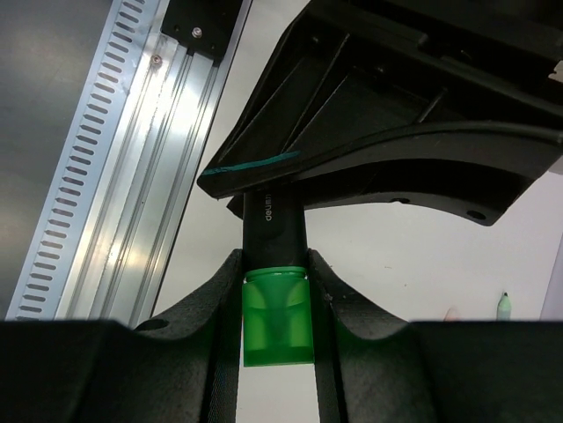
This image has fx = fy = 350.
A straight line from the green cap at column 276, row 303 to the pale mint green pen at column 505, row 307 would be 64.2 centimeters long.
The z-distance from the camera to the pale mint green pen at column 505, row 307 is 60.5 centimeters.
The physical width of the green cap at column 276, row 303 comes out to 1.6 centimeters.
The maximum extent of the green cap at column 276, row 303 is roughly 3.3 centimeters.
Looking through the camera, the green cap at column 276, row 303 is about 12.3 centimeters away.
